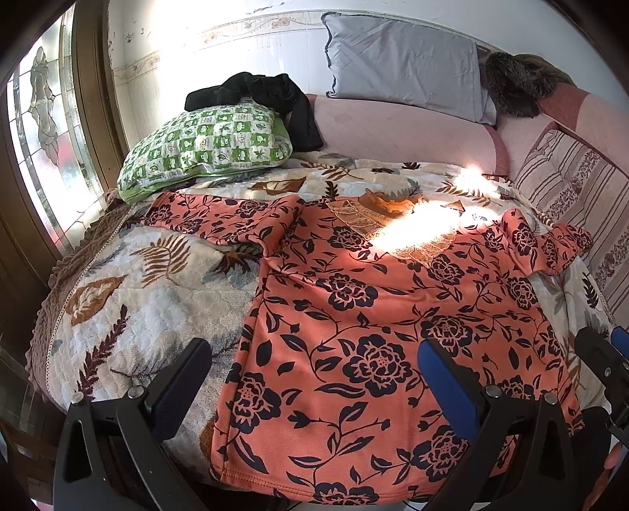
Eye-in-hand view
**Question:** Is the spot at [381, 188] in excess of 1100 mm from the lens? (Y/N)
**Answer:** N.

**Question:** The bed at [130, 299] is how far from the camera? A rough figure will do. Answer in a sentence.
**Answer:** I'd estimate 311 mm.

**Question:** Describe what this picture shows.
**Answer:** An orange garment with a dark floral pattern is spread out on a leaf-patterned cover, with pillows and dark fabric behind it and black gripper parts in the foreground.

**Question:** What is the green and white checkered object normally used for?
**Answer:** Resting your head on

